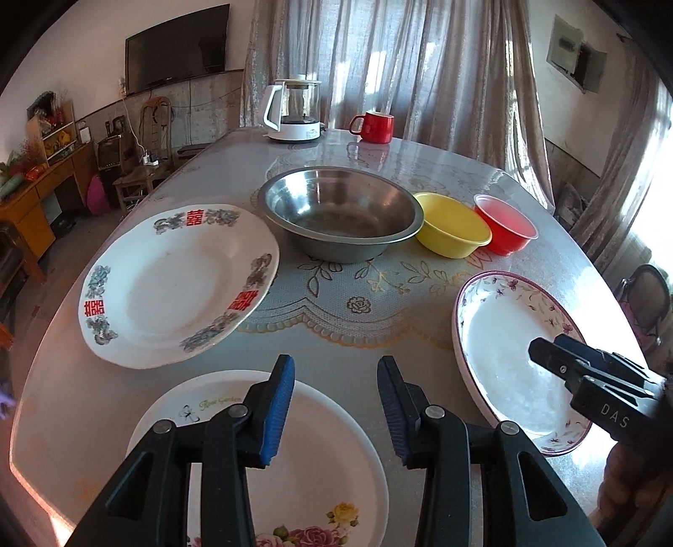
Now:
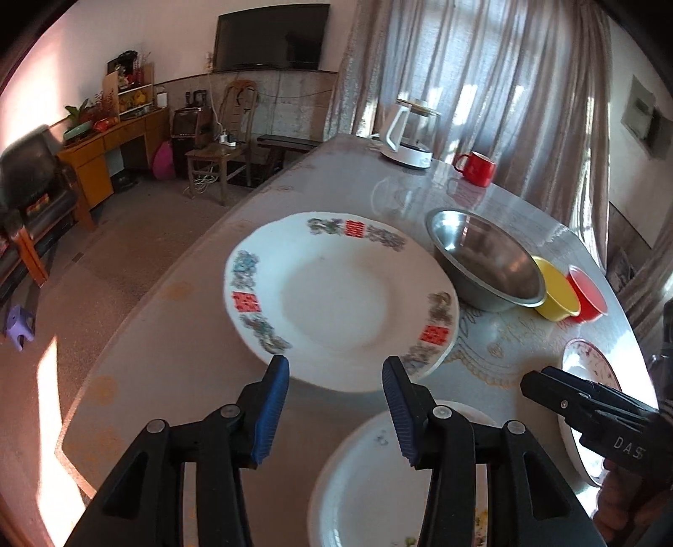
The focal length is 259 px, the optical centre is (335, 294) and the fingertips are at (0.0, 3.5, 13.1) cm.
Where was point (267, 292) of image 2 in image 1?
[115, 296]
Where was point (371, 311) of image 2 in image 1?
[201, 291]
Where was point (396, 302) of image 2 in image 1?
[228, 277]
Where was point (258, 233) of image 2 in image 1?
[112, 246]
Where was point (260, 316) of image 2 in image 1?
[101, 317]
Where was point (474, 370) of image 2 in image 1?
[322, 332]
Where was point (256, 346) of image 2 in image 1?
[91, 342]
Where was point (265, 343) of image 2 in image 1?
[98, 337]
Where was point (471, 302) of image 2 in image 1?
[325, 258]
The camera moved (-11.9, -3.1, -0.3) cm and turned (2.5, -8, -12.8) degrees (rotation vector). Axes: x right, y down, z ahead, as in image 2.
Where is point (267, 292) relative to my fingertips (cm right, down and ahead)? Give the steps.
In image 1: (115, 296)
Lens distortion: too large to triangulate
Depth by eye ≈ 20.6 cm
Right of the camera = (x − centre x) × depth ÷ focal length = (267 − 335) × 20.6 ÷ 259 = -5.4 cm
Down from the camera = (y − centre y) × depth ÷ focal length = (292 − 294) × 20.6 ÷ 259 = -0.2 cm
From the fingertips = (right, down, depth) − fingertips = (-5.4, -0.2, 20.6) − (0.0, 3.5, 13.1) = (-5.4, -3.7, 7.5) cm
Between the fingers? no
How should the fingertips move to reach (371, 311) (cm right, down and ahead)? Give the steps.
In image 1: (201, 291)
Lens distortion: too large to triangulate
Depth by eye ≈ 23.0 cm
Right of the camera = (x − centre x) × depth ÷ focal length = (371 − 335) × 23.0 ÷ 259 = 3.2 cm
Down from the camera = (y − centre y) × depth ÷ focal length = (311 − 294) × 23.0 ÷ 259 = 1.5 cm
From the fingertips = (right, down, depth) − fingertips = (3.2, 1.5, 23.0) − (0.0, 3.5, 13.1) = (3.2, -2.0, 9.9) cm
Between the fingers? no
